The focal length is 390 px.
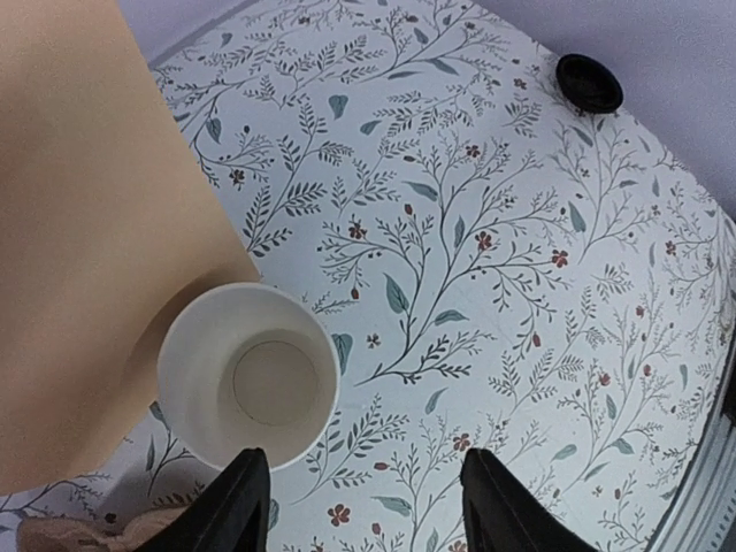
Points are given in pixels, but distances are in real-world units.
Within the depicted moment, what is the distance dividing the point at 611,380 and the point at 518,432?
0.10 m

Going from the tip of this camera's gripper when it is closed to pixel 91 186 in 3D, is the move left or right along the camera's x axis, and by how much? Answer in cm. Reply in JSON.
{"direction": "left", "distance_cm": 8.2}

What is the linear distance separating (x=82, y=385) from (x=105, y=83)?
150mm

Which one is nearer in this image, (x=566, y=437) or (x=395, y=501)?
(x=395, y=501)

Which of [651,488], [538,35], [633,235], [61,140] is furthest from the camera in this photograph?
[538,35]

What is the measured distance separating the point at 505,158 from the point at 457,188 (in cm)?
6.5

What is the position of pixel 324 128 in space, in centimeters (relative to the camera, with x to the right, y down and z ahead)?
(-3.6, -12.8, 33.8)

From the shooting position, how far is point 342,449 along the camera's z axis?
259 mm

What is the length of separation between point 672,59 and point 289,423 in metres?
0.58

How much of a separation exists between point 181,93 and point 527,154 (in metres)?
0.35

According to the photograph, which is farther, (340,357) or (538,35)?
(538,35)

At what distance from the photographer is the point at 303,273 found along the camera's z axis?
11.65 inches

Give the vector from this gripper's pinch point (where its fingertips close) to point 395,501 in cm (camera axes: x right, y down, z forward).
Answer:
(2.2, 11.6, 15.7)

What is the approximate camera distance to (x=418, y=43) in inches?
15.19

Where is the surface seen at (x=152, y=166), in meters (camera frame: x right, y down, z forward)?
(-0.071, -0.035, 0.114)

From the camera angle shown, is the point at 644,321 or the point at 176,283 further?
the point at 644,321

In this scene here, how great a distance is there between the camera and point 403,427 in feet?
0.88

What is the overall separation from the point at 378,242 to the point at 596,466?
26.9 centimetres

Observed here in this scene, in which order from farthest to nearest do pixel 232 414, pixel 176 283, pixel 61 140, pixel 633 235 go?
pixel 633 235 > pixel 232 414 > pixel 176 283 > pixel 61 140

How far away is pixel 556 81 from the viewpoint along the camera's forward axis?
393 millimetres

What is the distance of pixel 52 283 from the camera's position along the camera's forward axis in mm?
102

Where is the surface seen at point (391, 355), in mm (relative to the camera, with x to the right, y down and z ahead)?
(20, 63, 283)

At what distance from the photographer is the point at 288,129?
1.097ft

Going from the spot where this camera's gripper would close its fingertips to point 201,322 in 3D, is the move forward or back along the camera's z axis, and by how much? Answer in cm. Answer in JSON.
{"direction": "forward", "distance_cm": 9.6}

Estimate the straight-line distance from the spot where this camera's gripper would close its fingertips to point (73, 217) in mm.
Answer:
112

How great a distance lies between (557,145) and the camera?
1.180 feet

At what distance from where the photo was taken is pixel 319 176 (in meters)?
0.32
